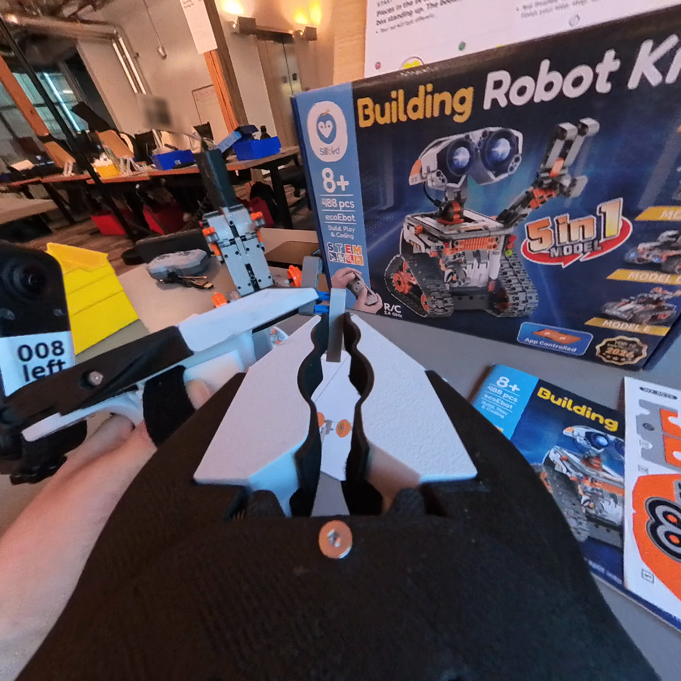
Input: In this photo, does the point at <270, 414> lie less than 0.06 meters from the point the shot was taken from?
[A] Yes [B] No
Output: [B] No
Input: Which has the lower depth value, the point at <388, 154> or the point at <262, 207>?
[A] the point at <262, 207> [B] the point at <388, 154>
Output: [B] the point at <388, 154>
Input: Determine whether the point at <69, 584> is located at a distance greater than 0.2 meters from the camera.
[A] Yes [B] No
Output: [B] No
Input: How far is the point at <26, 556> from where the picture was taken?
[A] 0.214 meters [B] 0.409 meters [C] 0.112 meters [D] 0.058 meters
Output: [C] 0.112 meters
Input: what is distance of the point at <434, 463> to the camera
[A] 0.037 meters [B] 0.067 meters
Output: [B] 0.067 meters
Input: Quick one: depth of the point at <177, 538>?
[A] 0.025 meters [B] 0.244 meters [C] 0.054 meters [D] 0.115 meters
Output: [C] 0.054 meters
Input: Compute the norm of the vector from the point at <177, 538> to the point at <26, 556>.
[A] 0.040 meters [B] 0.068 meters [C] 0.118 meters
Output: [C] 0.118 meters
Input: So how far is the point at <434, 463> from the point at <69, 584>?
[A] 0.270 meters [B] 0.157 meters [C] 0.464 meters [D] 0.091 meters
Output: [B] 0.157 meters
